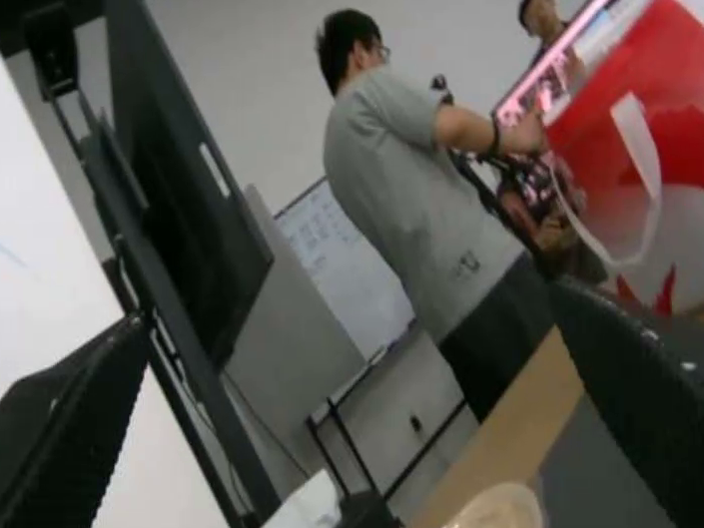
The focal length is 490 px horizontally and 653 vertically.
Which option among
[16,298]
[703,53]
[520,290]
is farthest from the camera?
[520,290]

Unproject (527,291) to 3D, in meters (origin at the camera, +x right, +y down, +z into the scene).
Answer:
(0.482, 0.057, 1.384)

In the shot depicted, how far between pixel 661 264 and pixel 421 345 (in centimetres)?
244.8

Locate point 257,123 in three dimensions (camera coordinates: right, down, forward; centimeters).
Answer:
(-59.0, -66.7, 304.4)

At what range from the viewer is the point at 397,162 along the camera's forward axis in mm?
1439

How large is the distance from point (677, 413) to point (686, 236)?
0.647 meters

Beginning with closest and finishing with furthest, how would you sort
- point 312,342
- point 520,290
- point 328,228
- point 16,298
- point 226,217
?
point 16,298
point 226,217
point 520,290
point 312,342
point 328,228

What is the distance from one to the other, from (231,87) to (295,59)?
47.9cm

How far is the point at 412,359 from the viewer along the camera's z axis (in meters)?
3.070

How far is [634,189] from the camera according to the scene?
59.4 centimetres

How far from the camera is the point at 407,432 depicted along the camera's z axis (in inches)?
116.30

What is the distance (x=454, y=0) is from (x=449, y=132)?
9.123 feet

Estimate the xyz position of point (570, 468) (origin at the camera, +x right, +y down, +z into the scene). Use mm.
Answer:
(258, 181, 599)

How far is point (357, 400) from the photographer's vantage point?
2946mm

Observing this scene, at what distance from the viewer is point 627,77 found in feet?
1.854

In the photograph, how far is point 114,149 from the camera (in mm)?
859

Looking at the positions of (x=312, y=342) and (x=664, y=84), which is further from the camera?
(x=312, y=342)

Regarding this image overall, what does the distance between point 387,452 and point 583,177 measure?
8.129ft

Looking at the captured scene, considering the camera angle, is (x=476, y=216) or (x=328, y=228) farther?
(x=328, y=228)

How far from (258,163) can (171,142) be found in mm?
2184

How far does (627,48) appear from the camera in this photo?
0.557 m

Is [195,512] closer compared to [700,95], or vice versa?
[700,95]

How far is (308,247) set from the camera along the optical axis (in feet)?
9.416
